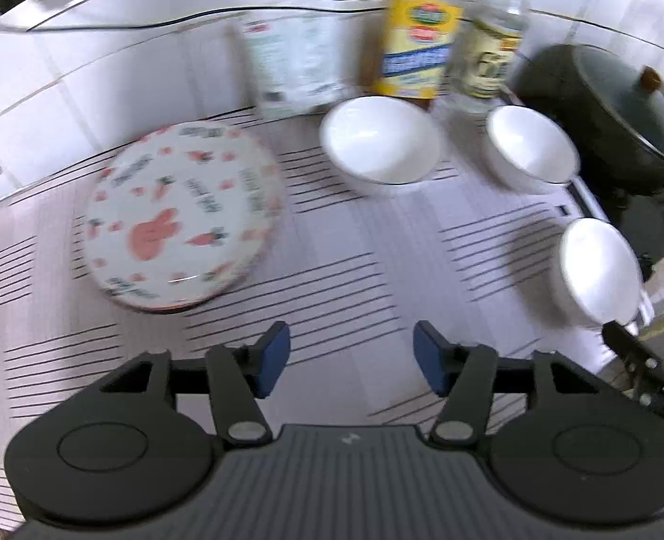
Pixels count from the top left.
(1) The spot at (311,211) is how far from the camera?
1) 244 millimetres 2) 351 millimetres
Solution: 2) 351 millimetres
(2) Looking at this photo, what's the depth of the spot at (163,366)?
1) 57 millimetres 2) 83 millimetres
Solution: 2) 83 millimetres
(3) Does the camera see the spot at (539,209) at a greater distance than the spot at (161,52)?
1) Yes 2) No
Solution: 1) Yes
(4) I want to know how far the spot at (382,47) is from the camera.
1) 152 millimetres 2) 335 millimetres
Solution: 2) 335 millimetres
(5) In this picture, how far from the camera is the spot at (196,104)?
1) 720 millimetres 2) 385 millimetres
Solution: 2) 385 millimetres
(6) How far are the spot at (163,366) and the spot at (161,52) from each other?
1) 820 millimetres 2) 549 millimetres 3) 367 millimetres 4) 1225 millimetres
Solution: 3) 367 millimetres
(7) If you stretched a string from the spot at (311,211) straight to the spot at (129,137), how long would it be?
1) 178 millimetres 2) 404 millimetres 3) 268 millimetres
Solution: 3) 268 millimetres
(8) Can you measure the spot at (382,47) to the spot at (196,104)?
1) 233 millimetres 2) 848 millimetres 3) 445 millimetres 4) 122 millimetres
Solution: 1) 233 millimetres
